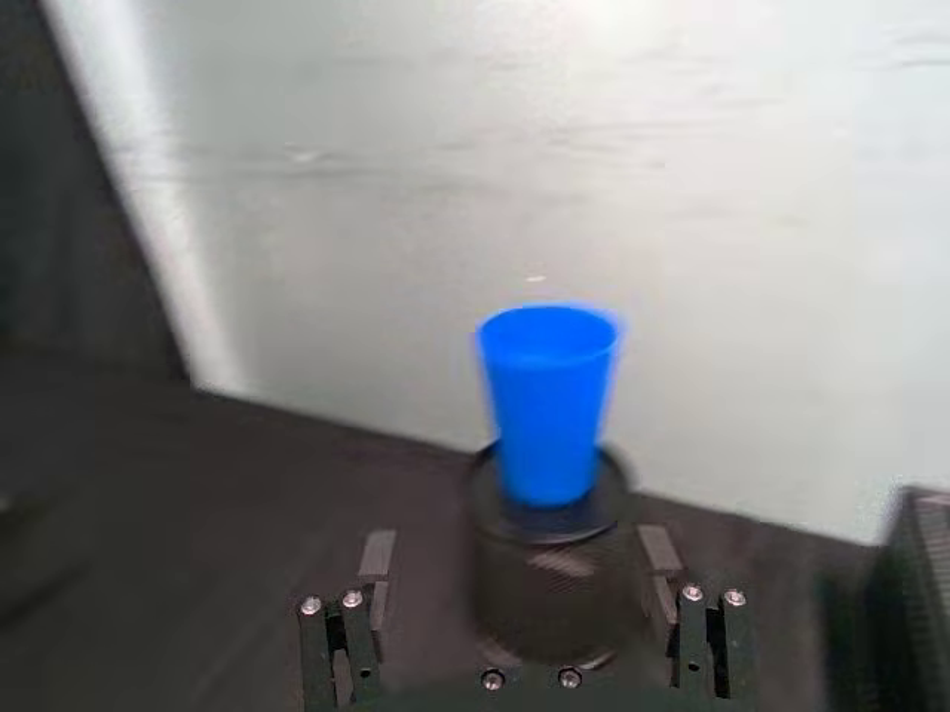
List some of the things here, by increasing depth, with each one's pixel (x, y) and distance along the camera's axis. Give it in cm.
- blue plastic cup: [548, 368], 23.4 cm
- black mesh cylinder: [558, 586], 26.9 cm

